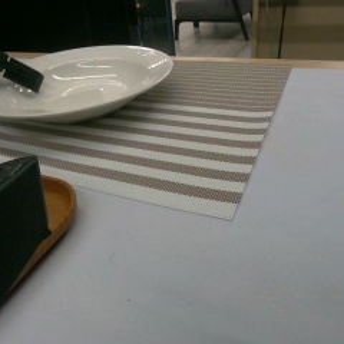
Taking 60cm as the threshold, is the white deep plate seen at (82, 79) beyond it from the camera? nope
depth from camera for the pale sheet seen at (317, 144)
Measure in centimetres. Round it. 25cm
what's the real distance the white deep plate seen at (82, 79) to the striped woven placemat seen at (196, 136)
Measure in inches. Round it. 8in
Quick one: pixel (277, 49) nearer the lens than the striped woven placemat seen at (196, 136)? nope
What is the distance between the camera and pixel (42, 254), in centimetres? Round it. 18cm
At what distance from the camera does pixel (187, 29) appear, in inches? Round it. 150in
